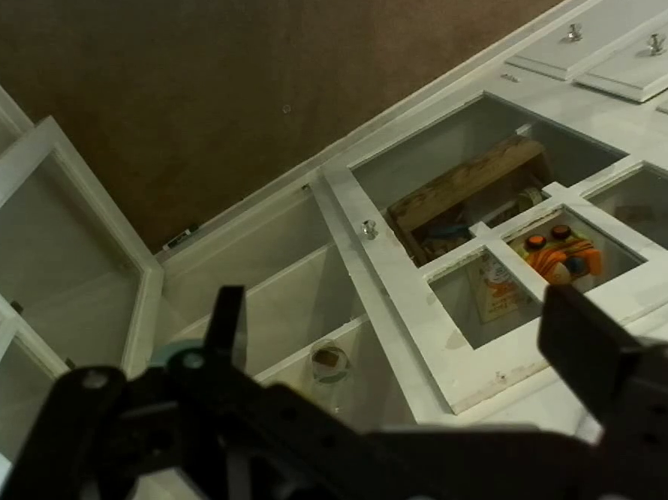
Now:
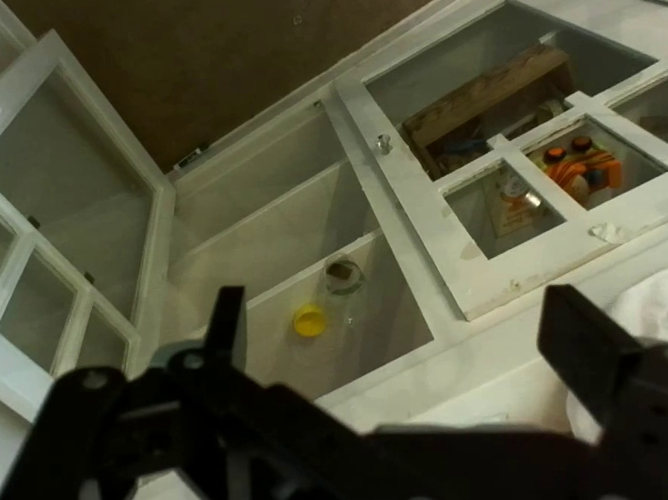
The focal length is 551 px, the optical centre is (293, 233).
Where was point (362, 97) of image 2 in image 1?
[349, 183]
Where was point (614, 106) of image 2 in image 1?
[589, 197]
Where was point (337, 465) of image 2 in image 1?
on the gripper
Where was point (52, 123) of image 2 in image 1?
[43, 205]
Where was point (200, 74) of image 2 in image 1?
[191, 158]
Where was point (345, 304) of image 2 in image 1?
[332, 393]
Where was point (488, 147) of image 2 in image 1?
[470, 234]
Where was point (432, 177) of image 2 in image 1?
[417, 263]
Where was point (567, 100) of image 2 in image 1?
[545, 190]
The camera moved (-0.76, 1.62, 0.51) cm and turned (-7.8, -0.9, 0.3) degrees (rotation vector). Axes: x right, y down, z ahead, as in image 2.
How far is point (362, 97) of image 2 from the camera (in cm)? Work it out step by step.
Match in image 1: (349, 183)
Lens distortion: small
Without the rotation = (349, 183) rotated by (7.8, 0.9, -0.3) degrees = (359, 105)
Shift in y = 105 - 97 = 8 px, too small to triangulate
Depth by eye ≈ 122.2 cm
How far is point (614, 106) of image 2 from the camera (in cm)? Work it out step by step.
Match in image 1: (589, 197)
Lens distortion: small
Without the rotation = (589, 197) rotated by (7.8, 0.9, -0.3) degrees = (606, 118)
Shift in y = 118 - 106 = 12 px
Pixels from centre = 118 - 233 = -115 px
Depth = (focal length * move down - pixels from centre * move ahead) / shift = (551 * 1.62 - (-115) * 0.51) / 12 = (892.62 - (-58.65)) / 12 = 951.27 / 12 = 79.3 cm
